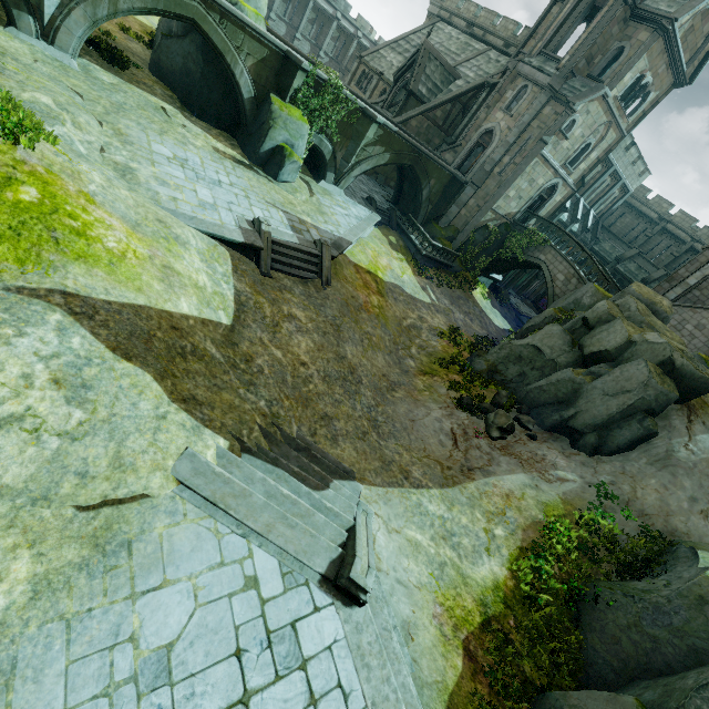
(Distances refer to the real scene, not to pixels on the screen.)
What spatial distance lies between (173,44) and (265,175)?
7.52m

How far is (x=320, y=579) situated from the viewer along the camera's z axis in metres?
6.54

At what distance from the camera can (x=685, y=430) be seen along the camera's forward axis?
507 inches

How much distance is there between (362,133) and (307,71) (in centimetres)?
453

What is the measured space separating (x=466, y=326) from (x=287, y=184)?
14.8m

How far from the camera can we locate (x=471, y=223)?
27.9 metres

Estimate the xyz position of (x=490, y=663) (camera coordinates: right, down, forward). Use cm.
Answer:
(294, 669, 769)

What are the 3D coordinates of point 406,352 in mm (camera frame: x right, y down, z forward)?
(2554, -82, 17578)

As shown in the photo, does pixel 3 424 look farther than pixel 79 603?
Yes

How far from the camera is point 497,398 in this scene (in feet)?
49.9

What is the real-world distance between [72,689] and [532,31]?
4053 cm

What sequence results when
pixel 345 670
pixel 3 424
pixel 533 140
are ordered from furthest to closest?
pixel 533 140 > pixel 345 670 > pixel 3 424

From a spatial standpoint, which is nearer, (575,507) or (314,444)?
(314,444)

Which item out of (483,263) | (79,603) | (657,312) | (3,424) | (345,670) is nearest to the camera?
(79,603)

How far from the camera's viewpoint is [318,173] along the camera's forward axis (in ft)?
76.1

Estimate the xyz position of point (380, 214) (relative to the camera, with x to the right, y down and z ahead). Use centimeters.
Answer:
(201, -1083, 2739)

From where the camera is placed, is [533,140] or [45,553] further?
[533,140]

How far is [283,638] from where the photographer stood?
563cm

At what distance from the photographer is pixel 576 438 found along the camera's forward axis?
44.3 ft

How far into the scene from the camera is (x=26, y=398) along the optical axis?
542 centimetres

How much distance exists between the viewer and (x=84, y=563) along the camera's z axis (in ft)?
16.2

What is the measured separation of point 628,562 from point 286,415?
10.6 m

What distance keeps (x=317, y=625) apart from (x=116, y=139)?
16111 mm
